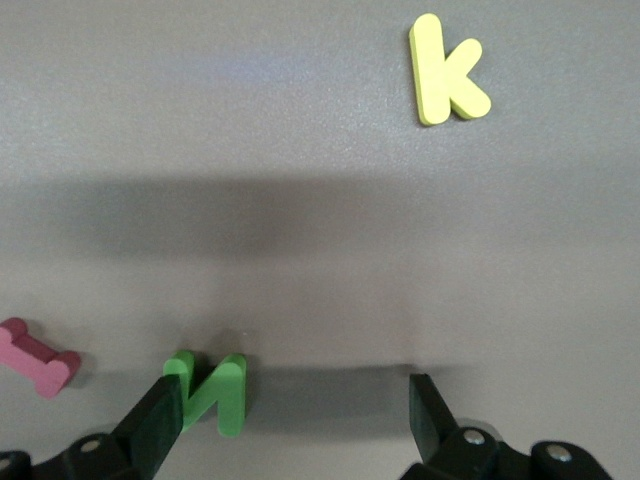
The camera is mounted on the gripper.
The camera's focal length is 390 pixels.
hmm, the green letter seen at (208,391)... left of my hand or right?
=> left
